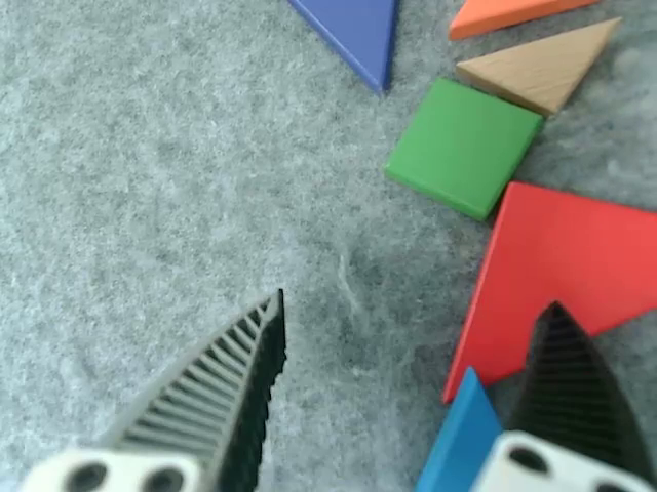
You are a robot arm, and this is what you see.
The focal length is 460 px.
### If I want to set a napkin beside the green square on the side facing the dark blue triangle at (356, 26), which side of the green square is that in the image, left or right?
Left

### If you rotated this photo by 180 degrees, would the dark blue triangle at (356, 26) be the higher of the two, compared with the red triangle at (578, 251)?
No

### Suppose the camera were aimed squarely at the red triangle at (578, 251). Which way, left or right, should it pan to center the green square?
Left

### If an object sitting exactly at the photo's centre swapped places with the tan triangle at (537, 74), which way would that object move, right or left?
Right

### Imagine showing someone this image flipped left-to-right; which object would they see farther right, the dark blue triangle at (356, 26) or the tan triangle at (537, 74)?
The dark blue triangle

